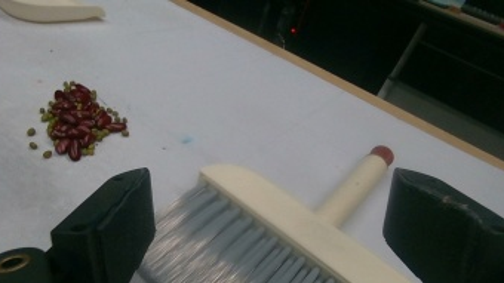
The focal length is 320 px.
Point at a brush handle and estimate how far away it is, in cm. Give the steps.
Location: (347, 196)
Edges: (347, 177), (366, 194)
Apparent size = sqrt((366 - 347)^2 + (194 - 177)^2) = 25 px
Real size: about 2.0 cm
Distance from the camera = focal length * real size / apparent size = 320 * 2.0 / 25 = 25.6 cm
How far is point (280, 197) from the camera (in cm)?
20.9
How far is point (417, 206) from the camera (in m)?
0.086
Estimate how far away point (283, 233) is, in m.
0.188
